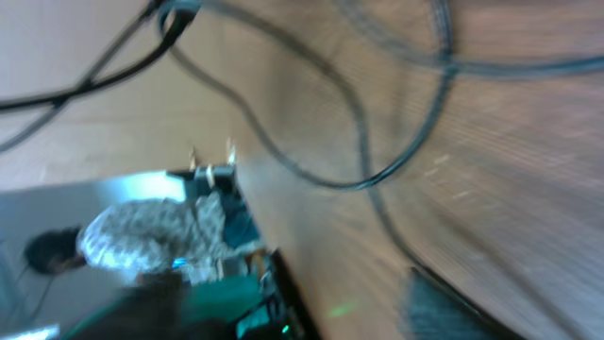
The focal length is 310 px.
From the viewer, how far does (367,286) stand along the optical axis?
0.236 m

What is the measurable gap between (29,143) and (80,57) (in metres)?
0.223

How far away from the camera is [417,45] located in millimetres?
153

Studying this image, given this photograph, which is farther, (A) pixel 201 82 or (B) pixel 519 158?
(A) pixel 201 82

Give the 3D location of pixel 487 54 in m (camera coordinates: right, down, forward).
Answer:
(0.074, -0.045, 0.120)

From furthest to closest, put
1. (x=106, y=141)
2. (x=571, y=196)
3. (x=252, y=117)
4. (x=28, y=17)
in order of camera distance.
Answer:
(x=106, y=141) > (x=28, y=17) > (x=252, y=117) > (x=571, y=196)

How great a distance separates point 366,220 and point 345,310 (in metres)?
0.107

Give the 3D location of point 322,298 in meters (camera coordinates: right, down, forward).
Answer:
(0.025, 0.142, 0.333)

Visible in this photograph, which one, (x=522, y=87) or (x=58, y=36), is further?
(x=58, y=36)

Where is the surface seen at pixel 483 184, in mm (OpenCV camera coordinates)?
(79, 7, 131)

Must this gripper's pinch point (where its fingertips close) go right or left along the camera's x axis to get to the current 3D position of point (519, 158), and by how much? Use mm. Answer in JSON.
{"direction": "right", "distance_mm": 83}

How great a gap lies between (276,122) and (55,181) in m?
0.643

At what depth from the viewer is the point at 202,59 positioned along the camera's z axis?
753mm

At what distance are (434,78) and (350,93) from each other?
0.254 ft

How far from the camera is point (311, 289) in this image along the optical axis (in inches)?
14.12

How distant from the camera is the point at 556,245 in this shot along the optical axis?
0.107m

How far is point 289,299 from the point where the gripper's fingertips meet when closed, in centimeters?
36.3

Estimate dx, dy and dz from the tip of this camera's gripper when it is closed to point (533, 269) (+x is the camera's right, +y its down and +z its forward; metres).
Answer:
(0.090, 0.004, 0.021)

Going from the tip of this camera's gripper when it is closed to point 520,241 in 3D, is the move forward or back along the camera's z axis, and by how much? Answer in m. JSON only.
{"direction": "forward", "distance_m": 0.024}

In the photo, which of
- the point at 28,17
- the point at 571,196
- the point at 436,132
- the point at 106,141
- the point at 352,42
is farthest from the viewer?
the point at 106,141

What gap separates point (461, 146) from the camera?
139 millimetres

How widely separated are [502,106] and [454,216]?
5.7 cm

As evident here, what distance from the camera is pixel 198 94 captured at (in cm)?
77.8

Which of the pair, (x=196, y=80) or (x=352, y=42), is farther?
(x=196, y=80)

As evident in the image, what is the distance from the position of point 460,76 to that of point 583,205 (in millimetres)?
66

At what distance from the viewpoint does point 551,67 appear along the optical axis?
10.1cm

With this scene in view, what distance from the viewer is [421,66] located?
153mm
